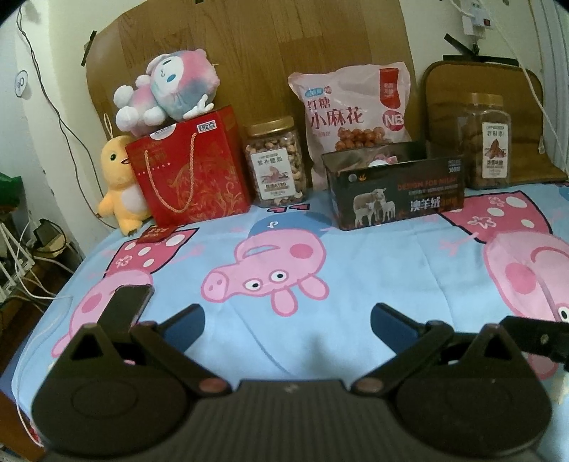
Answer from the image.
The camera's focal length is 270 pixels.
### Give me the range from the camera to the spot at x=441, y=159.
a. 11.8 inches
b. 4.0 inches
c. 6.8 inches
a.

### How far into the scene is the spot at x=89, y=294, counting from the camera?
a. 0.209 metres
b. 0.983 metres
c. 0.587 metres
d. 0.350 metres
d.

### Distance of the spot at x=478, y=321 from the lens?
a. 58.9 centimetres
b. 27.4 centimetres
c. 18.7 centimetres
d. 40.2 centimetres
c.

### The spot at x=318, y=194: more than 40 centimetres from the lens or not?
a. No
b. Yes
b.

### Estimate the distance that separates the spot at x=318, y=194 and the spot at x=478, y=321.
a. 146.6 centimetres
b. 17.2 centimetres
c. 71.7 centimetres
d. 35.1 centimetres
d.

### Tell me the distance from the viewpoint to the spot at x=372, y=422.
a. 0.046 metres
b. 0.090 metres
a.

